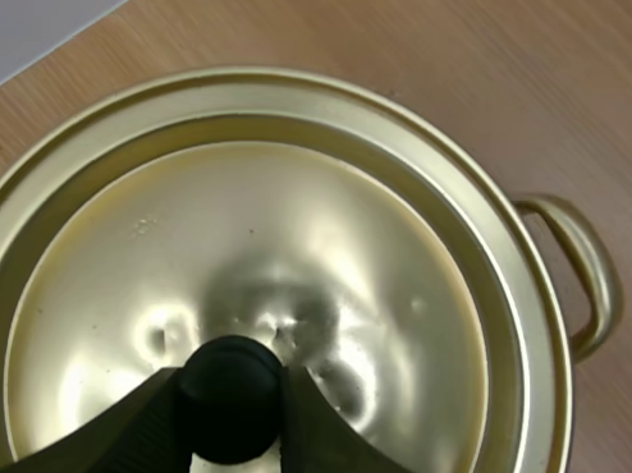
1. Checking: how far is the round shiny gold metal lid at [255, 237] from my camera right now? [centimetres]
Roughly 14.5 cm.
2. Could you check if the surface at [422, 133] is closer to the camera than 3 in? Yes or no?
no
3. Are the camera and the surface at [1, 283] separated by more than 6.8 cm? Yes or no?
yes
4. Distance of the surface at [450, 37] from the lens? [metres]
0.264 m.
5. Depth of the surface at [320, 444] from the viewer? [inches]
Depth: 3.0 in.
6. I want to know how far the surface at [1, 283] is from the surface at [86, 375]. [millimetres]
About 35 mm apart.
